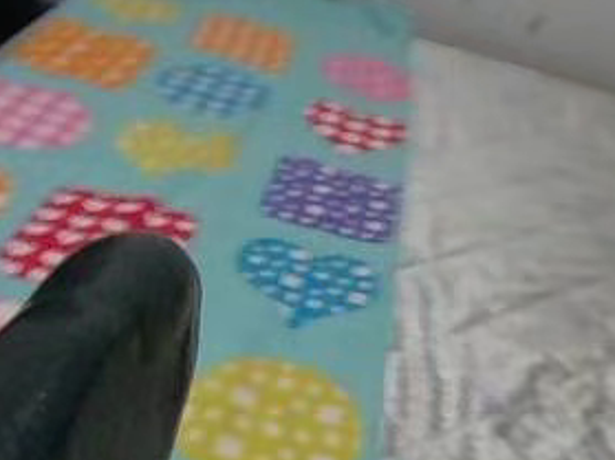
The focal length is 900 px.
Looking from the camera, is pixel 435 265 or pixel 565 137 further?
pixel 565 137

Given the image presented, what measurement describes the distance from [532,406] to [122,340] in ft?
2.193

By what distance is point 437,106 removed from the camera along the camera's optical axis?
1.178m

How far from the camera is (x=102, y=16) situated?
1142 millimetres

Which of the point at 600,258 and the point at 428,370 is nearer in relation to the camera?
the point at 428,370

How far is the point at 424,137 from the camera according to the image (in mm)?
1083

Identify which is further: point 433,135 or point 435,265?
point 433,135

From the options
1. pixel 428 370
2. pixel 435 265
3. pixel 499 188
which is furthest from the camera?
pixel 499 188

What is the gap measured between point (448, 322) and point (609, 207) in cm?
37.0

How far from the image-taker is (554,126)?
1.216 m

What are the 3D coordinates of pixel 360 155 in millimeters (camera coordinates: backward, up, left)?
(-1008, 85, -61)

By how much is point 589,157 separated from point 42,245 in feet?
2.363

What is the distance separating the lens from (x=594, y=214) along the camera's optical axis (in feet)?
3.326

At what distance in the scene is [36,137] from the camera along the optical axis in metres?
0.887

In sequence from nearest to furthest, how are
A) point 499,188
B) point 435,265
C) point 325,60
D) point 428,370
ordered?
point 428,370 < point 435,265 < point 499,188 < point 325,60

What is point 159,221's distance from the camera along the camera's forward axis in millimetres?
816

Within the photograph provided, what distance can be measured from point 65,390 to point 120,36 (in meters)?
1.089

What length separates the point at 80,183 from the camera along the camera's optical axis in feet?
2.742

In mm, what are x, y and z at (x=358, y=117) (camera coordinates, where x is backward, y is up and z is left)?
(-1082, 136, -62)

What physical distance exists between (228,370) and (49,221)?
0.729ft

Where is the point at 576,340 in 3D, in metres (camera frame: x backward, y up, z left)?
(-0.794, -0.101, -0.246)

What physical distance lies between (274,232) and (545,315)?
10.41 inches

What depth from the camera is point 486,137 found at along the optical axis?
44.35 inches
